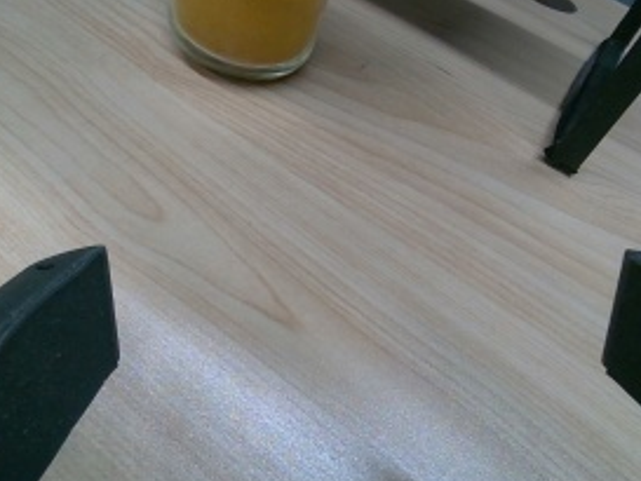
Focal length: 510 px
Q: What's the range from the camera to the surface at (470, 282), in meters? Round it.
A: 0.14 m
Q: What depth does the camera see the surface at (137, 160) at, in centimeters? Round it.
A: 13 cm
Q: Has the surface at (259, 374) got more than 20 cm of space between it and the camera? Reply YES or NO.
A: NO
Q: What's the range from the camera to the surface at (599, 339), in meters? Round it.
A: 0.14 m
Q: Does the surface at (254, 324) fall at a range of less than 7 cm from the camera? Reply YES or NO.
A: NO
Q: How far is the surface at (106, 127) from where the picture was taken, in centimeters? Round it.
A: 14 cm
